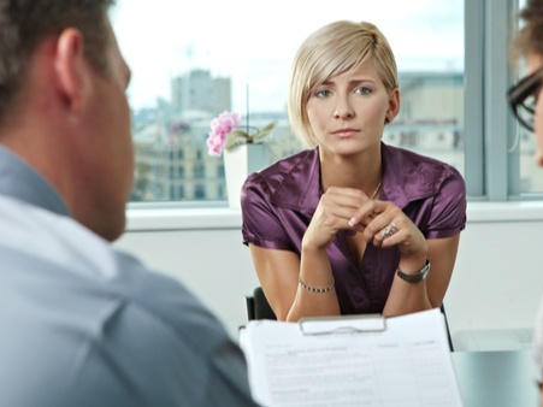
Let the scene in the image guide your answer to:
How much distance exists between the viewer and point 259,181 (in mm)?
2687

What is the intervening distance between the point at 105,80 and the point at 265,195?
64.4 inches

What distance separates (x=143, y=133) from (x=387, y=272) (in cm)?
255

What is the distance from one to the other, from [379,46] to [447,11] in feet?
7.39

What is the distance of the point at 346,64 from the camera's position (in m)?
2.57

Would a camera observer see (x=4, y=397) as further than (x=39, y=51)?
No

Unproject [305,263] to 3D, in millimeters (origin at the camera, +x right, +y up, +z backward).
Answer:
(76, -135, -2446)

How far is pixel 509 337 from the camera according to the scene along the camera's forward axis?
14.4 ft

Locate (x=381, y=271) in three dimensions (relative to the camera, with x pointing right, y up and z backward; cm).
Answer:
(26, -16, -254)

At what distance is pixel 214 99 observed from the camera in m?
4.85

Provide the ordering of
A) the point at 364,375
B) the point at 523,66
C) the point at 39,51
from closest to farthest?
the point at 39,51
the point at 523,66
the point at 364,375

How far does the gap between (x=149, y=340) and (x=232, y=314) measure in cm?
359

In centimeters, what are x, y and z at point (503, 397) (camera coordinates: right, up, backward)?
(42, -35, -193)

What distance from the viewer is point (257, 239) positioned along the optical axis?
261cm

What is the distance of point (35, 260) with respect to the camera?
2.73ft

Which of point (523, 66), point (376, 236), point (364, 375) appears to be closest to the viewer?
point (523, 66)

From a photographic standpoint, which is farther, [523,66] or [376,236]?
[376,236]

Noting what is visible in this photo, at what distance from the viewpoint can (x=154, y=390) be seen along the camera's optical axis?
83cm

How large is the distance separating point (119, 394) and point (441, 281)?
6.09 ft

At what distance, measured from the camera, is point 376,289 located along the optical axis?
255 cm

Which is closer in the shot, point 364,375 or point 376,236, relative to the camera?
point 364,375

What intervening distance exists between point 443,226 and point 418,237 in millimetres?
197

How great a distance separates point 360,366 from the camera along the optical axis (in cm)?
179
